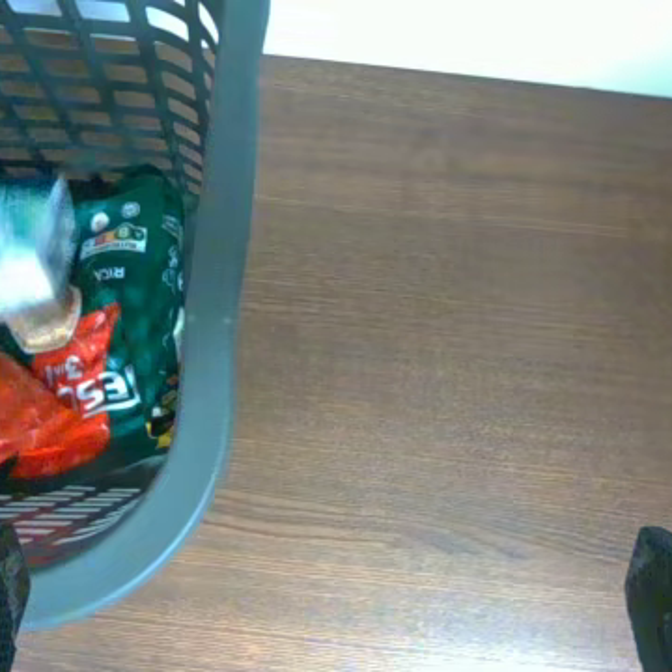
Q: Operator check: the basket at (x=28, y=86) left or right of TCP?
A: Left.
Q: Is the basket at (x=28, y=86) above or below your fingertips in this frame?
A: Above.
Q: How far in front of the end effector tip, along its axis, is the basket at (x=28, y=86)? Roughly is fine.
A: Approx. 33cm.
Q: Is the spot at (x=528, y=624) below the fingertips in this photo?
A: Yes.
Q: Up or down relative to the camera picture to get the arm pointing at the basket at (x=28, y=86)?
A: Up.
